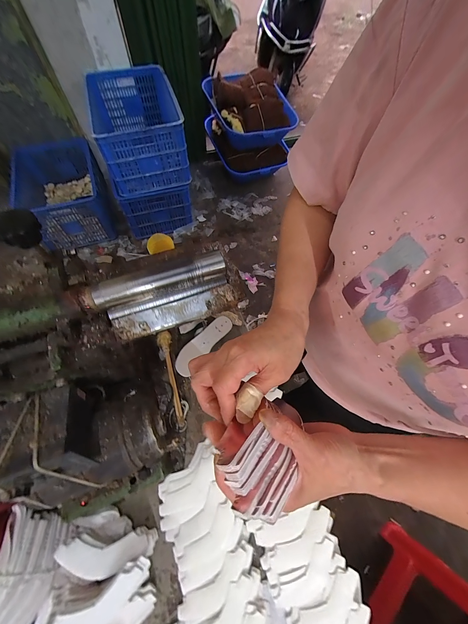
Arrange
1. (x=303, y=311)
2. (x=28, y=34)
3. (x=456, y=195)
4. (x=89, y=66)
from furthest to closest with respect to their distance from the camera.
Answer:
(x=89, y=66), (x=28, y=34), (x=303, y=311), (x=456, y=195)

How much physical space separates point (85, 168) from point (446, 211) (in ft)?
6.54

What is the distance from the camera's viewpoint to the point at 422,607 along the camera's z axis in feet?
2.96

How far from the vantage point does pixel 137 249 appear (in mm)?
1499

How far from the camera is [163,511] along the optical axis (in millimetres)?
394

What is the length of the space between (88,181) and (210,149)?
1.00 meters

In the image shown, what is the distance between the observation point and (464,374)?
0.15 meters

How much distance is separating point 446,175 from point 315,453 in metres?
0.21

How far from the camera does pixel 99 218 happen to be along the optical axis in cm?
139.4

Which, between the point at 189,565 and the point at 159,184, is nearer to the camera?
the point at 189,565

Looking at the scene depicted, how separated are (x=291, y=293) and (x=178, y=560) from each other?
450 mm

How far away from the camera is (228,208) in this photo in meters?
1.71

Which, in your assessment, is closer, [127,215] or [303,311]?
[303,311]

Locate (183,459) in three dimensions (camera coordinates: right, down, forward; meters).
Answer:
(-0.092, 0.266, 0.431)

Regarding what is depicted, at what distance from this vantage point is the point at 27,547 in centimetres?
32.0

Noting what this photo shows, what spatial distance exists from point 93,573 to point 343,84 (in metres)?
0.64

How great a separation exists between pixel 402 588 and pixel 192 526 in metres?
0.90

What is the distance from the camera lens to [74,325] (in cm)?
28.5

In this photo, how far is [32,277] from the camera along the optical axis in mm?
337

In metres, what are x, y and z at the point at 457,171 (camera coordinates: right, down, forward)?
(0.138, -0.087, 0.148)

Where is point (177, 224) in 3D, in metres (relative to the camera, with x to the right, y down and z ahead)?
(-0.368, -0.570, 1.547)

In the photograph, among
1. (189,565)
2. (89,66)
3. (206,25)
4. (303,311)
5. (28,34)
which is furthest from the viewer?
(206,25)
